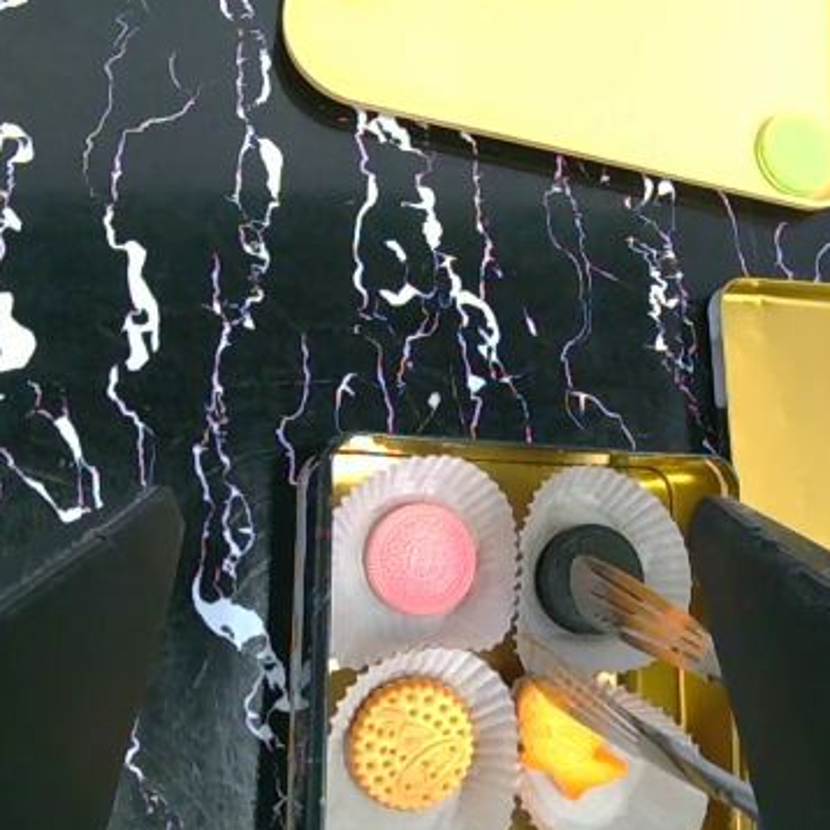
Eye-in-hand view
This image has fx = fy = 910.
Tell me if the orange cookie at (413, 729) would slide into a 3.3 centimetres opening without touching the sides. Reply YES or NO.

NO

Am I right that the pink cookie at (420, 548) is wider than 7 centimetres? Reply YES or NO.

NO

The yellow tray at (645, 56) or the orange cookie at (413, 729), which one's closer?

orange cookie

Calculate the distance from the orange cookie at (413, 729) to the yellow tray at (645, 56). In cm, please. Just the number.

34.0

